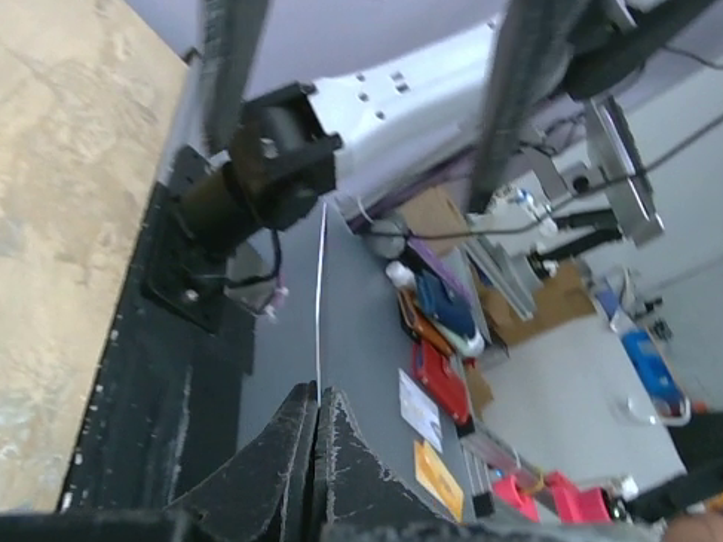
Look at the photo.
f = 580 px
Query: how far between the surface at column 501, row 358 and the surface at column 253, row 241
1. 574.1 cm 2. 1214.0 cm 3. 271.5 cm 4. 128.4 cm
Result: 3.
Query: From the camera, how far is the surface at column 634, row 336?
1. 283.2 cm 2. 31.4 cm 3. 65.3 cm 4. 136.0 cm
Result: 1.
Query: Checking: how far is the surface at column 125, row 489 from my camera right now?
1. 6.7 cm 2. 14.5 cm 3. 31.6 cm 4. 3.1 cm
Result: 3.
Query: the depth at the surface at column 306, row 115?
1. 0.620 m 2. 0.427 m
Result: 2.
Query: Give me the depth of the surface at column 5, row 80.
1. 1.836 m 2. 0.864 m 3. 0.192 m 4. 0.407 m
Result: 4.
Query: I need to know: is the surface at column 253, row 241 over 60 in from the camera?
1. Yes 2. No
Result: 2.
